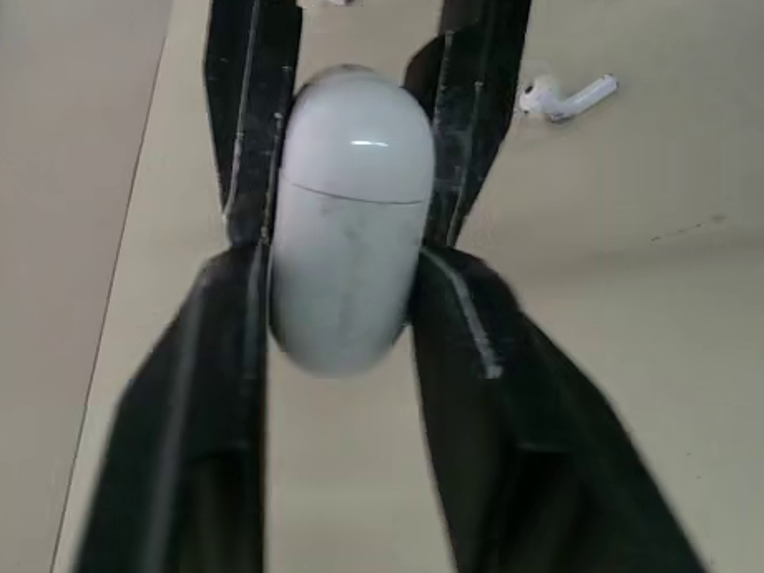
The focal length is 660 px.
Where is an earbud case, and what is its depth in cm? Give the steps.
Location: (349, 203)
Edges: (324, 376), (373, 71)
Apparent size = √((373 − 324)² + (376 − 71)²) = 309 px
Real size ≈ 4.2 cm
Distance from the camera = focal length × real size ÷ apparent size = 660 × 4.2 ÷ 309 = 9.0 cm
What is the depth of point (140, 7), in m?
0.40
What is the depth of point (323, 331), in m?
0.09
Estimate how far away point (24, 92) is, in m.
0.41
